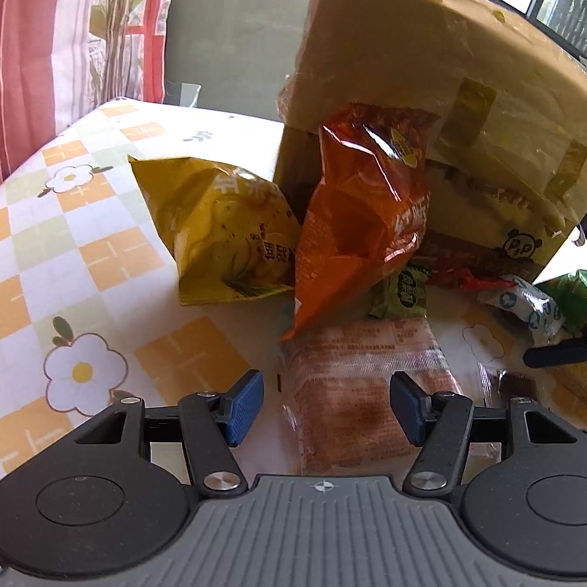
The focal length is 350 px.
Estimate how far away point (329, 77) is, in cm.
19.5
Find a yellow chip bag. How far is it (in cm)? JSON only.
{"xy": [224, 231], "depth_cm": 16.4}
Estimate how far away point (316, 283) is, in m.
0.17
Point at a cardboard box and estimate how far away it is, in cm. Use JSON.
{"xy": [473, 95], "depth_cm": 19.6}
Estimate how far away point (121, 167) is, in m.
0.30
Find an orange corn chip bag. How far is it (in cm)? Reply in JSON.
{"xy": [360, 217], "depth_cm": 14.9}
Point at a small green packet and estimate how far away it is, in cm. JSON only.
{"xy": [400, 292], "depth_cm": 25.7}
